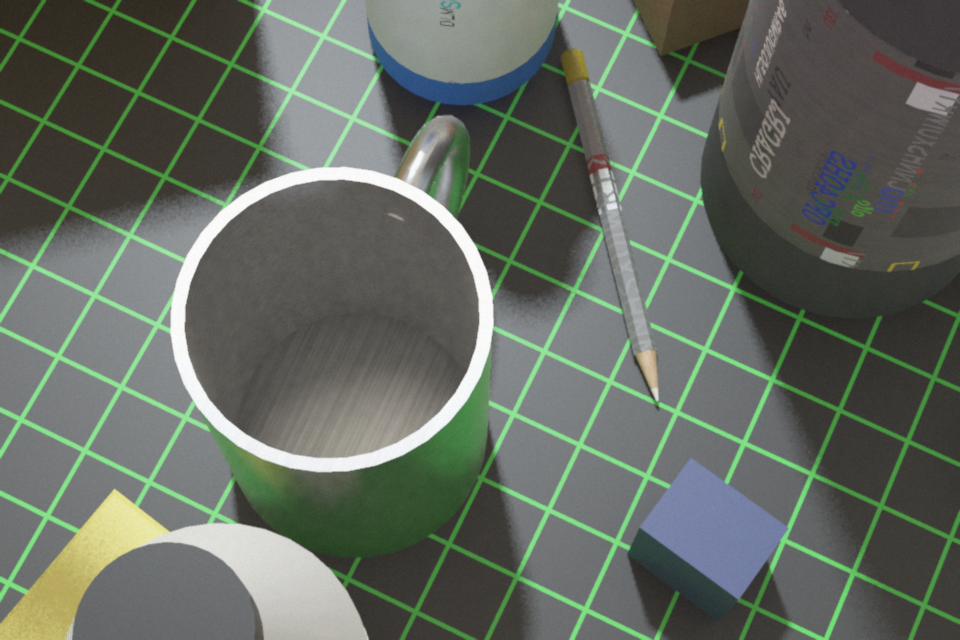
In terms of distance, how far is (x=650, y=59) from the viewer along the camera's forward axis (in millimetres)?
533

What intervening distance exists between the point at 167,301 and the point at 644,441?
147mm

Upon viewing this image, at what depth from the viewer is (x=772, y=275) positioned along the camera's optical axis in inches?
19.52

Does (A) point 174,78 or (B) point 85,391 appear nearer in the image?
(B) point 85,391

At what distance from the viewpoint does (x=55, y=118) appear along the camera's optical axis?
52.4cm

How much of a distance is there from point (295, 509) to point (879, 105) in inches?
6.86

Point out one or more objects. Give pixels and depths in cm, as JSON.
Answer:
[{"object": "mug", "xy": [345, 347], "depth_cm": 49.7}, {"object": "pencil", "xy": [611, 215], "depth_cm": 50.8}]

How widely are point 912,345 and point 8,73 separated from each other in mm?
289

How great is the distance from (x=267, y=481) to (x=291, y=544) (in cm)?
7.0

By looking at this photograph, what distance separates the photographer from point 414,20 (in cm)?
48.3

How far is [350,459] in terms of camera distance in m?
0.385

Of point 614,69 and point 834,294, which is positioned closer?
point 834,294

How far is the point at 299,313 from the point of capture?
48.8 cm

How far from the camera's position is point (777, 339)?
0.503 metres

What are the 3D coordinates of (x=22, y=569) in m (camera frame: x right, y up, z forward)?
(-0.129, -0.070, 0.479)

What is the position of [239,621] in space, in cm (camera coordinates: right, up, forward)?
(-4.0, -5.0, 28.0)

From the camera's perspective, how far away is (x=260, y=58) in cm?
53.2

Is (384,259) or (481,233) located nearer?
(384,259)
